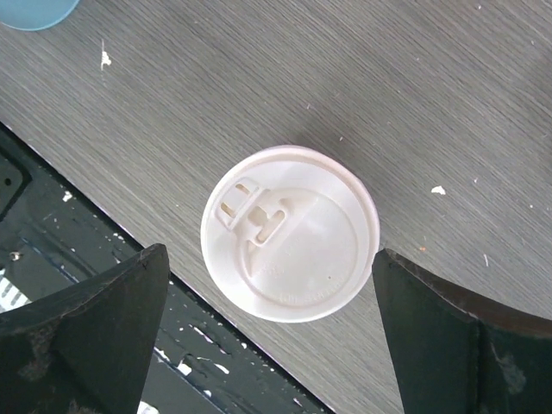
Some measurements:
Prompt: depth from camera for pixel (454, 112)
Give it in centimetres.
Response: Roughly 27 centimetres from the viewpoint.

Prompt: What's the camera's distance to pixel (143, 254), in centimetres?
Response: Roughly 13 centimetres from the viewpoint.

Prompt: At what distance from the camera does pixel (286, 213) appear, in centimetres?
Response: Somewhere near 18 centimetres.

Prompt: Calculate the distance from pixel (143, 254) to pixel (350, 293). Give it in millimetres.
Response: About 100 millimetres.

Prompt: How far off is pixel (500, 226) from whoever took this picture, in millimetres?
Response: 278 millimetres from the camera.

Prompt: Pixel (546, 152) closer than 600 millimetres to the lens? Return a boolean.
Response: true

